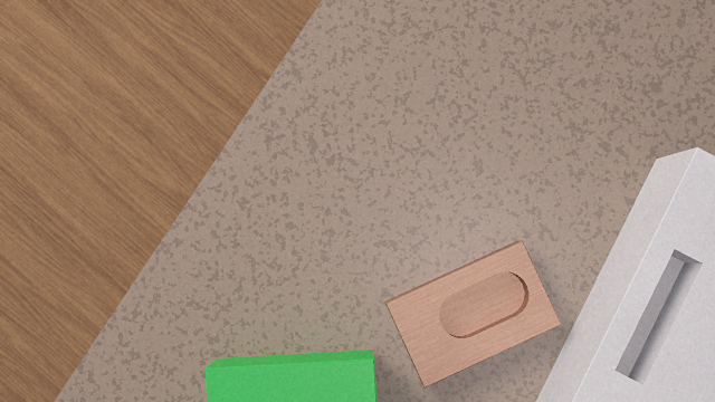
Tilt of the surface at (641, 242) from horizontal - 90 degrees
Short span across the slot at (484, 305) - 2.6 cm
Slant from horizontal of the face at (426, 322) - 0 degrees
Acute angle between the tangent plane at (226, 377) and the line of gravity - 90 degrees
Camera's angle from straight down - 3 degrees
